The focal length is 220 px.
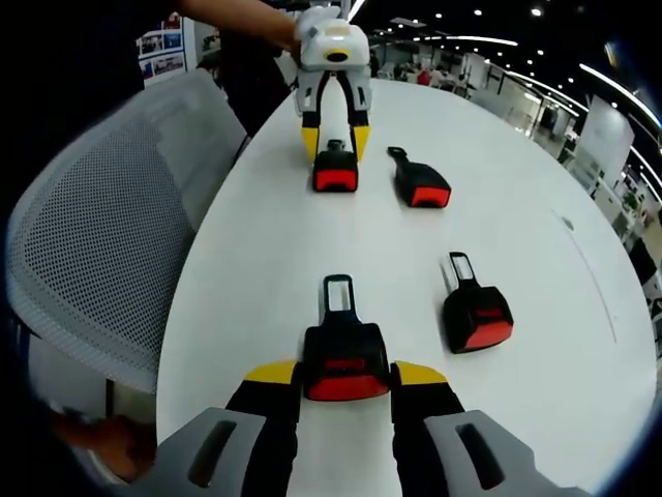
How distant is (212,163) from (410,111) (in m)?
0.557

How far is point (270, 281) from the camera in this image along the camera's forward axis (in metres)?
0.177

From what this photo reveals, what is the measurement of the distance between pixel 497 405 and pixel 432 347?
0.271ft

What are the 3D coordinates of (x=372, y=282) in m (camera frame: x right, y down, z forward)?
(0.028, 0.021, 0.178)

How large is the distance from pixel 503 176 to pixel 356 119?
314 millimetres

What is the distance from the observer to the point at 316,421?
0.370 feet

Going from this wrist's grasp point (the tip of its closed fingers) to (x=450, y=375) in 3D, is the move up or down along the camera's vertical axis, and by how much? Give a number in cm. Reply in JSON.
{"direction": "down", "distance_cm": 2.7}

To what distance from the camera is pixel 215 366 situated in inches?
5.11

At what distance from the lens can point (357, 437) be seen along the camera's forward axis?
0.106 m

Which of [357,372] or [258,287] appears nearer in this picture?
[357,372]

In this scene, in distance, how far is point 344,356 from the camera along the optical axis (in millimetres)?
112

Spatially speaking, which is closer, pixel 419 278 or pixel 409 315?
pixel 409 315

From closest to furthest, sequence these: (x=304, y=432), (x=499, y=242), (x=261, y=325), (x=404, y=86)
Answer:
(x=304, y=432) < (x=261, y=325) < (x=499, y=242) < (x=404, y=86)

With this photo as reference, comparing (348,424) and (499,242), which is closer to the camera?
(348,424)

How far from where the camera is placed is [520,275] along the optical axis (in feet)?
0.602

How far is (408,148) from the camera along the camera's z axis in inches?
13.40

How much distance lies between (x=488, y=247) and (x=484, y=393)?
0.512 feet

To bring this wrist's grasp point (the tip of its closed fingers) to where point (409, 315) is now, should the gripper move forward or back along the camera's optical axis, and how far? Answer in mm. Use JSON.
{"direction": "forward", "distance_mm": 35}

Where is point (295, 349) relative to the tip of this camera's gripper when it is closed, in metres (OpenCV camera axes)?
(-0.035, 0.004, 0.018)

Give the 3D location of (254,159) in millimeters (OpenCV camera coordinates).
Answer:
(-135, -153, 308)

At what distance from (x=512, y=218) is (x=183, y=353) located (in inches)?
16.33

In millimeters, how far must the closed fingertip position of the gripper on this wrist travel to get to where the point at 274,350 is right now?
53

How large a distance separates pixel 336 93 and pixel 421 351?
84.2cm

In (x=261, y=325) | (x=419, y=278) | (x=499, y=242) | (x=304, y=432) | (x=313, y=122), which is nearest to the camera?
(x=304, y=432)

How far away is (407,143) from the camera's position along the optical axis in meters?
0.357

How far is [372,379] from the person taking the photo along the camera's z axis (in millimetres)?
107

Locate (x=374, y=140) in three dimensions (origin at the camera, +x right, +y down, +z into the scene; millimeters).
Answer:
(64, -209, 354)
